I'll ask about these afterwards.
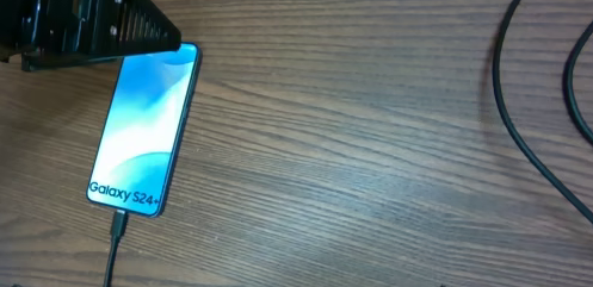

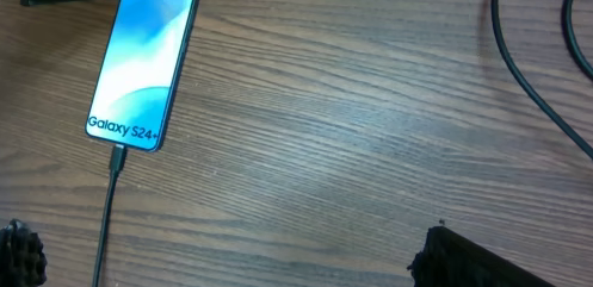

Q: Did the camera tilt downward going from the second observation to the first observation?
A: no
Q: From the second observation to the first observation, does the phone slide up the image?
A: no
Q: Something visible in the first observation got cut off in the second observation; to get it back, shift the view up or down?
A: up
